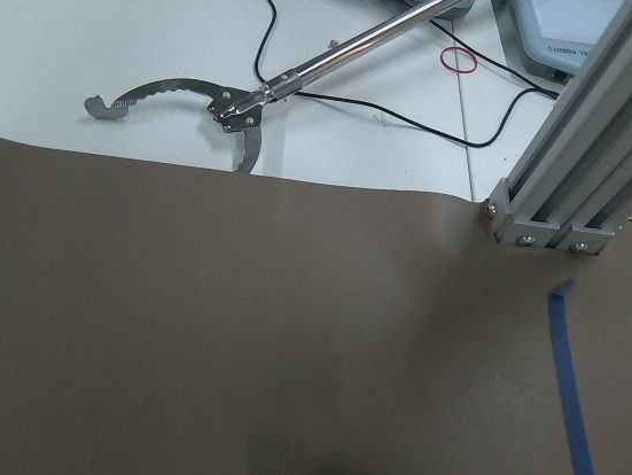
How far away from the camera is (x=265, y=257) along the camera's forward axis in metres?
0.287

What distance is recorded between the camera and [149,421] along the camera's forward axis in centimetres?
23.6

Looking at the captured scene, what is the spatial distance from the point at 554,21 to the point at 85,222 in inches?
22.31

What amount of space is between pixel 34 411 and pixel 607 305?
0.970 ft

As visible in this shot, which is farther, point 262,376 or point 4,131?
point 4,131

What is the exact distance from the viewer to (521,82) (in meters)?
0.566

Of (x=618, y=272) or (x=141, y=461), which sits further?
(x=618, y=272)

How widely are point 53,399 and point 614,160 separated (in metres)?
0.282

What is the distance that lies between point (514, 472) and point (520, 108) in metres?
0.402

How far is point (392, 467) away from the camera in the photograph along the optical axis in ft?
0.780

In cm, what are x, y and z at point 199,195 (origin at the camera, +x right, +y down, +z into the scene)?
(-6.6, -2.4, 30.4)

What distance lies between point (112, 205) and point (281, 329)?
0.116 metres

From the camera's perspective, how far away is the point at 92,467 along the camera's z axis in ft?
0.734

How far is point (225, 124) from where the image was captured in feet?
1.478

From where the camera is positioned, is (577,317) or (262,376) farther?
(577,317)

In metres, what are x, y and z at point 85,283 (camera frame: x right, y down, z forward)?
(-0.114, 0.023, 0.267)

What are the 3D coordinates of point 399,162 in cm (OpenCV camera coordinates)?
(7.6, -6.8, 48.1)

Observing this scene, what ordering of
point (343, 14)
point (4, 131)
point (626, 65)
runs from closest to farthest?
point (626, 65), point (4, 131), point (343, 14)

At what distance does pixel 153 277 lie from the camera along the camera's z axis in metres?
0.274

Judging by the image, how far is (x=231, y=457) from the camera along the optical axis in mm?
232

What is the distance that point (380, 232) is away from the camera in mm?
305

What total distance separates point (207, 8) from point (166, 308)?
1.356 ft

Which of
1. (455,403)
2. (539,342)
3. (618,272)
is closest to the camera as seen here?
(455,403)
